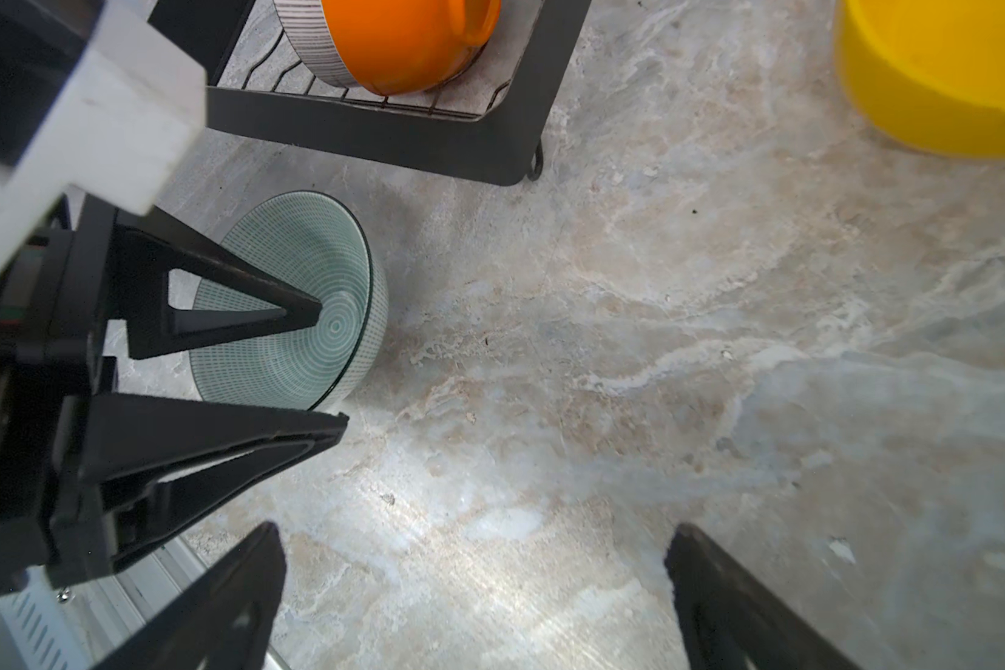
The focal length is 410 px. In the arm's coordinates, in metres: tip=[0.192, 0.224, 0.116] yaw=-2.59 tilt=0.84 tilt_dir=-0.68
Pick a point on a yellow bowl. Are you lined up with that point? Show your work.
Yellow bowl: pixel (961, 30)
Going straight down, the gripper lands at: (560, 502)
Offset right in the image ≈ 0.185 m
Offset up in the image ≈ 0.184 m
Image right, in the arm's axes = (cos(yaw), sin(yaw)) = (cos(-2.59), sin(-2.59)) = (-0.852, -0.524)
Image up, in the arm's axes = (-sin(yaw), cos(yaw)) = (0.524, -0.852)
Move = offset right * image right + offset up * image up = 0.185 * (-0.852, -0.524) + 0.184 * (0.524, -0.852) = (-0.061, -0.254) m
New position = tip + move = (0.192, 0.224) + (-0.061, -0.254) = (0.131, -0.030) m
Distance to move = sqrt((-0.061)^2 + (-0.254)^2) = 0.261 m
Lined up (within 0.02 m)? 0.261 >= 0.02, so no
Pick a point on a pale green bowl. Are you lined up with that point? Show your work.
Pale green bowl: pixel (301, 236)
Going straight down, the gripper lands at: (560, 502)
Offset right in the image ≈ -0.131 m
Offset up in the image ≈ 0.128 m
Image right, in the arm's axes = (cos(yaw), sin(yaw)) = (cos(-2.59), sin(-2.59)) = (-0.852, -0.524)
Image up, in the arm's axes = (-sin(yaw), cos(yaw)) = (0.524, -0.852)
Move = offset right * image right + offset up * image up = -0.131 * (-0.852, -0.524) + 0.128 * (0.524, -0.852) = (0.179, -0.040) m
New position = tip + move = (0.192, 0.224) + (0.179, -0.040) = (0.371, 0.184) m
Distance to move = sqrt(0.179^2 + (-0.040)^2) = 0.183 m
Lined up (within 0.02 m)? 0.183 >= 0.02, so no
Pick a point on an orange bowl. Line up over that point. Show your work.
Orange bowl: pixel (386, 17)
Going straight down, the gripper lands at: (560, 502)
Offset right in the image ≈ -0.056 m
Offset up in the image ≈ 0.202 m
Image right, in the arm's axes = (cos(yaw), sin(yaw)) = (cos(-2.59), sin(-2.59)) = (-0.852, -0.524)
Image up, in the arm's axes = (-sin(yaw), cos(yaw)) = (0.524, -0.852)
Move = offset right * image right + offset up * image up = -0.056 * (-0.852, -0.524) + 0.202 * (0.524, -0.852) = (0.154, -0.143) m
New position = tip + move = (0.192, 0.224) + (0.154, -0.143) = (0.346, 0.081) m
Distance to move = sqrt(0.154^2 + (-0.143)^2) = 0.210 m
Lined up already (within 0.02 m)? 0.210 >= 0.02, so no
